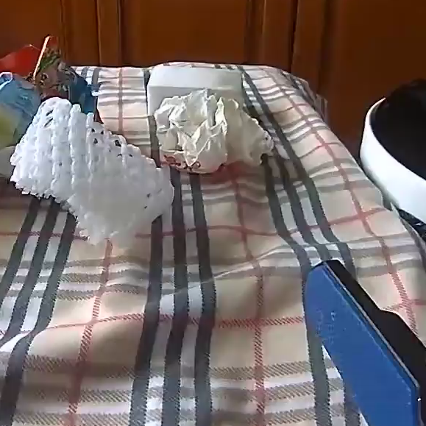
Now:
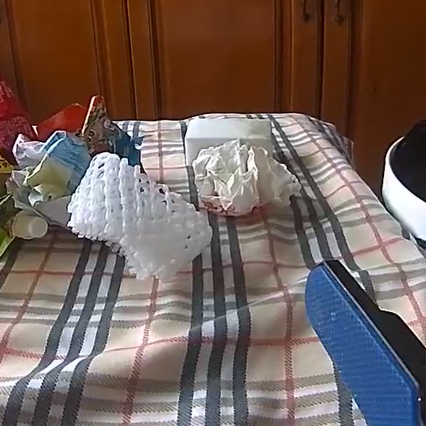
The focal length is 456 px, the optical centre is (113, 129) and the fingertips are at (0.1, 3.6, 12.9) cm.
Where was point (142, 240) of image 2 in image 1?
[94, 199]
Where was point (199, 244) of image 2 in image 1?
[160, 205]
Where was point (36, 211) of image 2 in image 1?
out of view
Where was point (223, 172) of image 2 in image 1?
[188, 124]
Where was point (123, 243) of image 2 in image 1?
[73, 201]
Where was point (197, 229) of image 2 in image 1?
[158, 188]
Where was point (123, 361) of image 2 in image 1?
[70, 341]
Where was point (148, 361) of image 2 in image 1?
[97, 341]
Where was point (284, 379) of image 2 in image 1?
[253, 366]
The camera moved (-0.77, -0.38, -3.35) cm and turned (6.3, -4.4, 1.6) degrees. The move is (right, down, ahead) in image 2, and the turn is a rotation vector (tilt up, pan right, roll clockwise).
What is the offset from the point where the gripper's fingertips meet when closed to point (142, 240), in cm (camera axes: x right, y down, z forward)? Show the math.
Match in image 1: (94, 199)
Lens distortion: too large to triangulate
Depth by eye ~ 25.1 cm
Right of the camera = (x - centre x) * depth / focal length = (142 - 113) * 25.1 / 456 = 1.6 cm
Down from the camera = (y - centre y) * depth / focal length = (240 - 129) * 25.1 / 456 = 6.1 cm
From the fingertips = (right, down, depth) - fingertips = (1.6, 6.1, 25.1) - (0.1, 3.6, 12.9) = (1.5, 2.5, 12.2) cm
Is that point where the fingertips would close? no
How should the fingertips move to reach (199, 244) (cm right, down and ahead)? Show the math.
Match in image 1: (160, 205)
Lens distortion: too large to triangulate
Depth by eye ~ 26.4 cm
Right of the camera ~ 5.2 cm
Down from the camera ~ 6.9 cm
From the fingertips = (right, down, depth) - fingertips = (5.2, 6.9, 26.4) - (0.1, 3.6, 12.9) = (5.1, 3.3, 13.5) cm
Is that point where the fingertips would close? no
